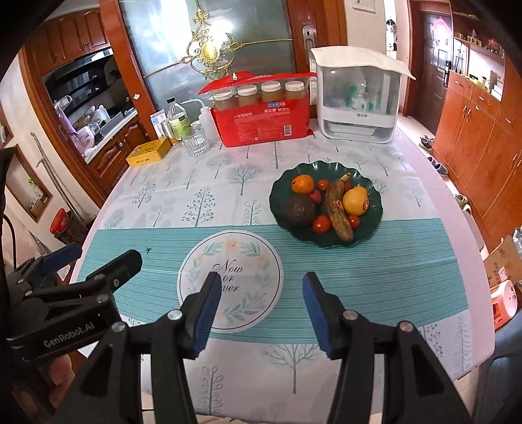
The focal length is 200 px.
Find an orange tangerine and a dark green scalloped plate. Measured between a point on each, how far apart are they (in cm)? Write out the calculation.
Orange tangerine: pixel (302, 184), depth ≈ 37.7 cm
Dark green scalloped plate: pixel (326, 204), depth ≈ 37.5 cm
Difference across the image ≈ 6.1 cm
Depth difference = 37.7 − 37.5 = 0.2 cm
Total distance = √(difference across the image² + depth difference²) = √(6.1² + 0.2²) = 6.1 cm
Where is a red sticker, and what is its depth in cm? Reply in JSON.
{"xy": [365, 205], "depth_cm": 35.0}
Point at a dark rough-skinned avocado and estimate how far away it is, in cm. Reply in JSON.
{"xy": [299, 210], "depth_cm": 35.2}
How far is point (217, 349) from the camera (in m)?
0.273
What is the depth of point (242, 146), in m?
0.610
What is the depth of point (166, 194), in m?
0.527
